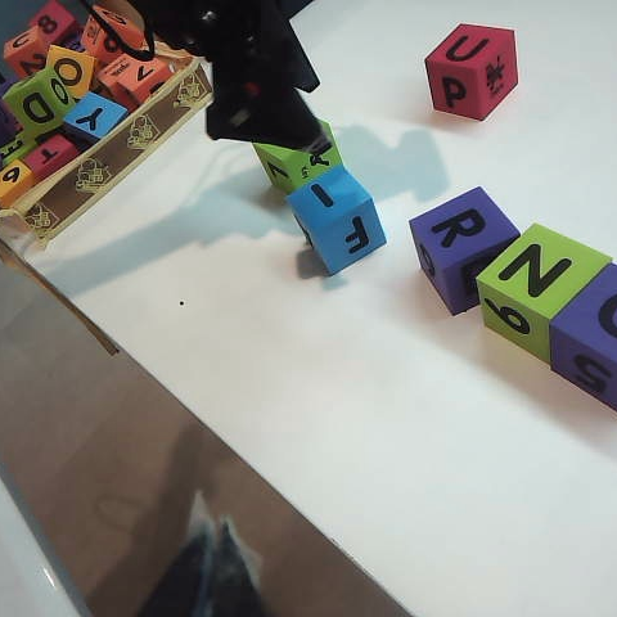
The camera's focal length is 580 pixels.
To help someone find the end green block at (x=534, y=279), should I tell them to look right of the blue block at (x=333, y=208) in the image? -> Yes
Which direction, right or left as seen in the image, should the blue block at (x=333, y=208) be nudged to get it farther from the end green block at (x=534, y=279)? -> Left
